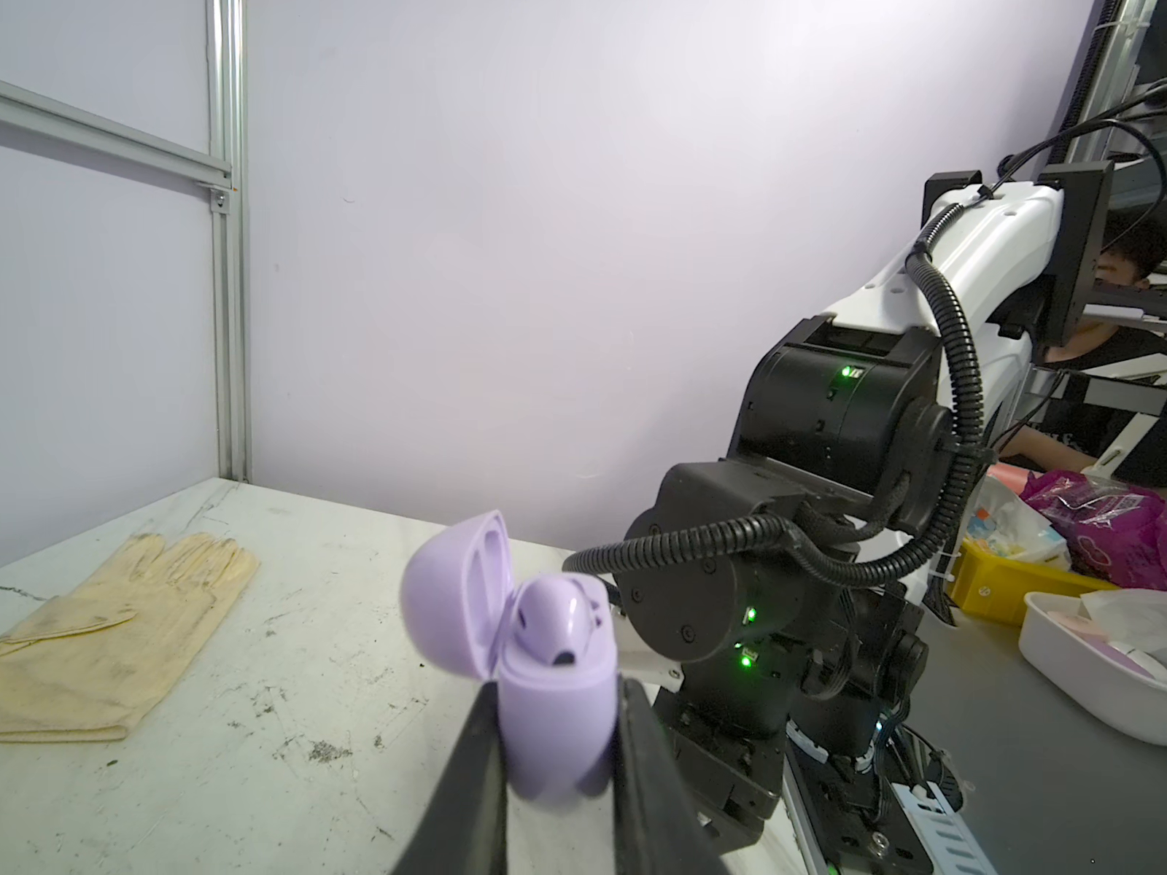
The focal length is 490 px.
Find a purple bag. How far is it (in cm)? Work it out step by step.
Pixel: (1127, 545)
Edge pixels: (1110, 581), (1132, 486)
Size in pixels = √((1132 − 1110)² + (581 − 486)²) = 98 px
Physical size ≈ 11.1 cm
Distance = focal length × physical size ÷ size in pixels = 490 × 11.1 ÷ 98 = 55.5 cm
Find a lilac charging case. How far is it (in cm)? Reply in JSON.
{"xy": [529, 636], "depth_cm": 8.3}
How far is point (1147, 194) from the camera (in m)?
0.27
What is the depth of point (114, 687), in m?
0.35
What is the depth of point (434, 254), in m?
0.67
